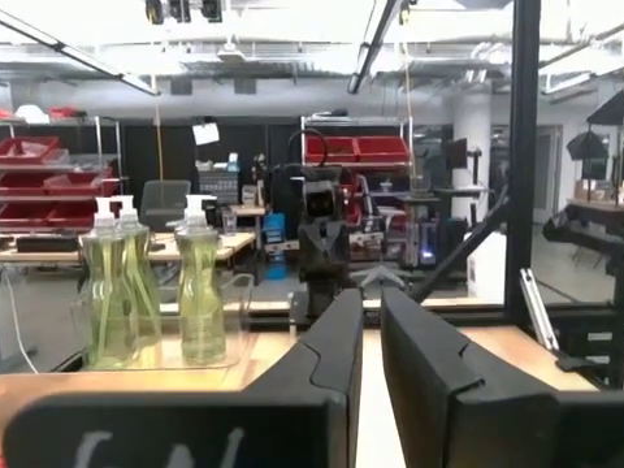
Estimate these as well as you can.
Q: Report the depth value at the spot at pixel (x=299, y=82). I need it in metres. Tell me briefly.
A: Roughly 5.10 m from the viewpoint.
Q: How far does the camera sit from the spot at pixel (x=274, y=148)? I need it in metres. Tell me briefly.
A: Roughly 4.91 m.
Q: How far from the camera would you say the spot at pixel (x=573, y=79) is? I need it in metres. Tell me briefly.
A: 4.77 m.
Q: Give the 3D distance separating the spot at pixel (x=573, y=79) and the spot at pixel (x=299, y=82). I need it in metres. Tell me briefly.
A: About 3.25 m, straight-line.
